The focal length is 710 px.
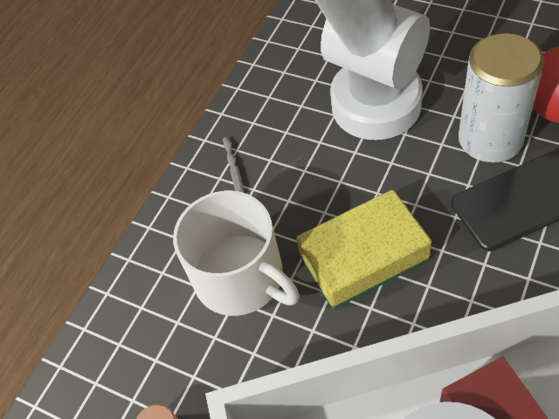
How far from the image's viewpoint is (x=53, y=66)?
2.025 metres

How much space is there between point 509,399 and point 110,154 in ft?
4.732

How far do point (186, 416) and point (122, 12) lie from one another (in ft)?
5.654

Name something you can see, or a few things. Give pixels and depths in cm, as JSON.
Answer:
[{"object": "mug", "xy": [230, 246], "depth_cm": 71.1}, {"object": "can", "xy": [499, 96], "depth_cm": 64.6}, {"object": "sponge", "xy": [363, 249], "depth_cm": 65.3}]

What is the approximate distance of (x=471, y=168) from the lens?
731mm

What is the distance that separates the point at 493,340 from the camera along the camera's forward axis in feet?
1.928

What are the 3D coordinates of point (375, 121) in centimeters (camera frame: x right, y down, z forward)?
(10.0, -9.1, 73.9)

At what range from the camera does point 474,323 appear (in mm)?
560

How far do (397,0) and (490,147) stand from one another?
0.272 meters

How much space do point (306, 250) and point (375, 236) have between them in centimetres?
6.5

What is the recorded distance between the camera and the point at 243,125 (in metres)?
0.801

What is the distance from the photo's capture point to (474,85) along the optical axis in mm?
656

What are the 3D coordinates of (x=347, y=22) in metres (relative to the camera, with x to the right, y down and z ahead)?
(0.058, -0.161, 0.610)

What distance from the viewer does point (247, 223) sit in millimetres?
693

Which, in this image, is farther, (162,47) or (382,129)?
(162,47)

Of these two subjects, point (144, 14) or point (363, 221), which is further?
point (144, 14)

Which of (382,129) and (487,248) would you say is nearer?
(487,248)

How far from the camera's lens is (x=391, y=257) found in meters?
0.645
